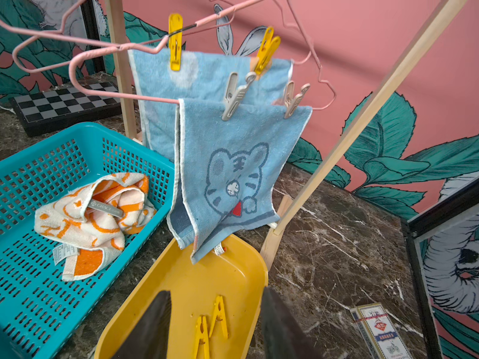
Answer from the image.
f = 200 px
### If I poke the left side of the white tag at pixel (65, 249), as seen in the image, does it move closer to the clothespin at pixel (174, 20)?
yes

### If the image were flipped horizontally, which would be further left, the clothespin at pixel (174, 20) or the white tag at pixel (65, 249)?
the clothespin

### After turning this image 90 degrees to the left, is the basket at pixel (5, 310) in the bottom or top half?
bottom

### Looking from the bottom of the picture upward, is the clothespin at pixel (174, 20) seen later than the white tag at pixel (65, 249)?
yes

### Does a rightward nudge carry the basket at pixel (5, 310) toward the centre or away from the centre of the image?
toward the centre

